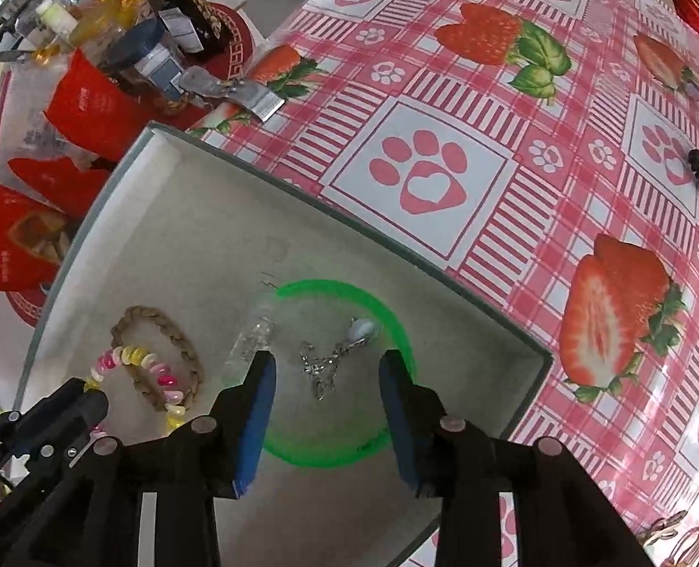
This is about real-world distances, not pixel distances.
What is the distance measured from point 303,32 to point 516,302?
0.698 ft

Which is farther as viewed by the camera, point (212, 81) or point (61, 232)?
point (61, 232)

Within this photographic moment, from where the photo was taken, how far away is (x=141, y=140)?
0.14 m

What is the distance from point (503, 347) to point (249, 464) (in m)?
0.09

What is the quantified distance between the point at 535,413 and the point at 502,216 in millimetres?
91

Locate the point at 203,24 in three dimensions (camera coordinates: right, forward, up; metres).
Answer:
(-0.218, 0.372, 0.403)

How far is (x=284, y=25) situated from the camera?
18.7 cm

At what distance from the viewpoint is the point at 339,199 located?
0.506ft

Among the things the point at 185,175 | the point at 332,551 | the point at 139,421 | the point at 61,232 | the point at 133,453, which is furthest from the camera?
the point at 61,232

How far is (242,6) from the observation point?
715mm

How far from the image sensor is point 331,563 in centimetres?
12.1

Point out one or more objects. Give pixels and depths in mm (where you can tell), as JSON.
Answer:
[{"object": "pale pendant", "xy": [335, 357], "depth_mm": 136}, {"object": "grey box", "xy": [203, 209], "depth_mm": 158}, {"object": "braided tan bracelet", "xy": [154, 324]}, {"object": "green bangle", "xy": [368, 297]}]

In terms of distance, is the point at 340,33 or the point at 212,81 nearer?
the point at 340,33

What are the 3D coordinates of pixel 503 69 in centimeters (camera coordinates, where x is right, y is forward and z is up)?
(9.3, 15.3, 12.4)

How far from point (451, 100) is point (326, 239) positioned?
0.10m

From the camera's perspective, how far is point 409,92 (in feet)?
0.52

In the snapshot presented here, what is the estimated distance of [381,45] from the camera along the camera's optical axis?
0.17m

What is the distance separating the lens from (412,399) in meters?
0.09
